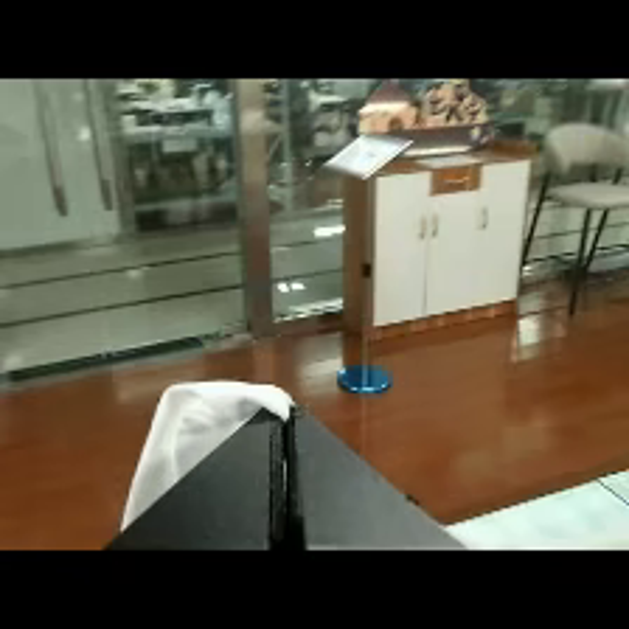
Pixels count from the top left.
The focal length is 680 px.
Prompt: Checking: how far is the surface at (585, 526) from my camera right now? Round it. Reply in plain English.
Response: The depth of the surface at (585, 526) is 110 centimeters.

